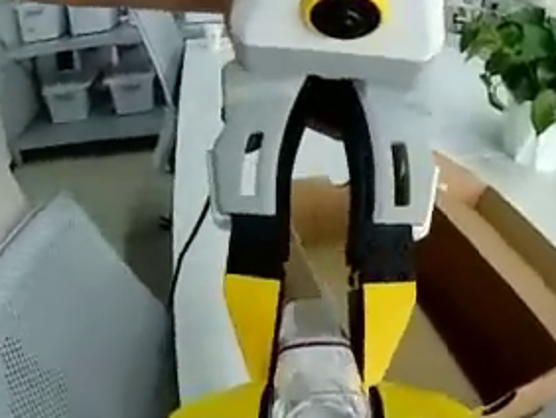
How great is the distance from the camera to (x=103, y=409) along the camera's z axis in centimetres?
25.8

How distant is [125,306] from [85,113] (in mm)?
2417

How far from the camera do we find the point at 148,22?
113.1 centimetres

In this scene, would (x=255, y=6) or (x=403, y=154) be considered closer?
(x=255, y=6)

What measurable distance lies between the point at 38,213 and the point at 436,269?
1.203ft

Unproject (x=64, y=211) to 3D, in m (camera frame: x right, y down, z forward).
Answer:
(-0.166, 0.003, 0.292)

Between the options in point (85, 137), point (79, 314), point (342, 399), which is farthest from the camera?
point (85, 137)

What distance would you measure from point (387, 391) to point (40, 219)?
26.3 cm

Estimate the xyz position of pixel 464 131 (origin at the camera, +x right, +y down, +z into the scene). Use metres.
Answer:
(0.394, -0.167, 0.809)

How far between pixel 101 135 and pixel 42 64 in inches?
34.44

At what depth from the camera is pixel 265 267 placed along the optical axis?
5.84 inches

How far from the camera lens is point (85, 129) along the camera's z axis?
233.5 centimetres

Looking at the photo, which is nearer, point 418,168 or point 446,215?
point 418,168

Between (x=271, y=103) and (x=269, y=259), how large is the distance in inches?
2.40

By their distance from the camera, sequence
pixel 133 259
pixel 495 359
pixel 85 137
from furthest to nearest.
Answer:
pixel 85 137 > pixel 133 259 > pixel 495 359

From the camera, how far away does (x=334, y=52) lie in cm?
13.9

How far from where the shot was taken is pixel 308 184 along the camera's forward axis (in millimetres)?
434

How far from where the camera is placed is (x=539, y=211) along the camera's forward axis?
1.803 ft

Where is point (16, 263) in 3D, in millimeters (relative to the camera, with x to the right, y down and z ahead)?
(-172, 35, 231)

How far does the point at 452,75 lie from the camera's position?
1.211 metres

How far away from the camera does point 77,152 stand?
2439 millimetres

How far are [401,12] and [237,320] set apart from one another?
118 mm

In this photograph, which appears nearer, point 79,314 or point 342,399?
point 342,399
